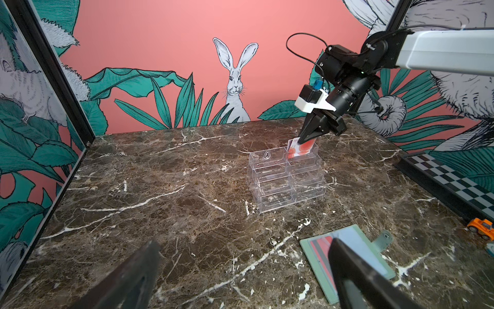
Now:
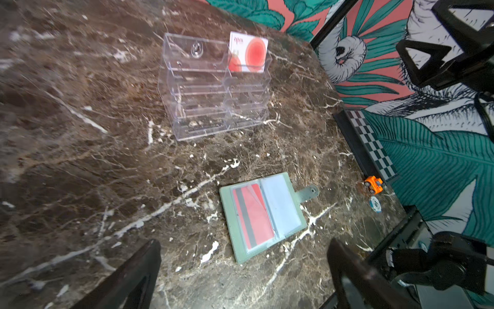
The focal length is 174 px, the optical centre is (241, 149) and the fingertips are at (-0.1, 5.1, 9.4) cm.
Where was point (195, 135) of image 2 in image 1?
[273, 207]
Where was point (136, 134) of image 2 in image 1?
[240, 210]
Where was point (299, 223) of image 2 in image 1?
[385, 272]
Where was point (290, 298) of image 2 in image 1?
out of view
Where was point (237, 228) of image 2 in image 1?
[321, 273]
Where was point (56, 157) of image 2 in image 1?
[207, 228]
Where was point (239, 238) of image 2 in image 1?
[325, 281]
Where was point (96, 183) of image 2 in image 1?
[226, 242]
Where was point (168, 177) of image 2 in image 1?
[263, 235]
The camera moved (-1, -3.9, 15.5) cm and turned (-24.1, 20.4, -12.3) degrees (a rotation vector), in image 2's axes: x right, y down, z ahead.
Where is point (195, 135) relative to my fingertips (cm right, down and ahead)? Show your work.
In image 1: (273, 207)
Lens distortion: small, but non-square pixels can throw off triangulation
Estimated depth ≈ 30.2 cm
Right of the camera ≈ -8.0 cm
Down from the camera ≈ -2.2 cm
Offset = (right, down, depth) − fingertips = (-8.0, -2.2, 30.2) − (-0.1, 5.1, 9.4) = (-7.9, -7.3, 20.8) cm
Would closing now pinch that exact spot? no
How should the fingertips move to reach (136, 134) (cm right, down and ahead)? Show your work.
In image 1: (240, 210)
Lens distortion: small
With the camera's turn undone = (240, 210) rotated by (24.1, -20.4, 12.3) degrees = (171, 127)
Disparity in x = 171 − 136 = 35 px
Pixels from centre = 171 − 241 = -70 px
Depth = (focal length × move right − pixels from centre × move ahead) / disparity = (174 × (-1) − (-70) × 15.5) / 35 = (-174 − (-1085)) / 35 = 911 / 35 = 26.0 cm
Right of the camera ≈ -15.9 cm
Down from the camera ≈ -2.1 cm
Offset = (right, down, depth) − fingertips = (-15.9, -2.1, 26.0) − (-0.1, 5.1, 9.4) = (-15.8, -7.2, 16.6) cm
Would closing now pinch that exact spot? no
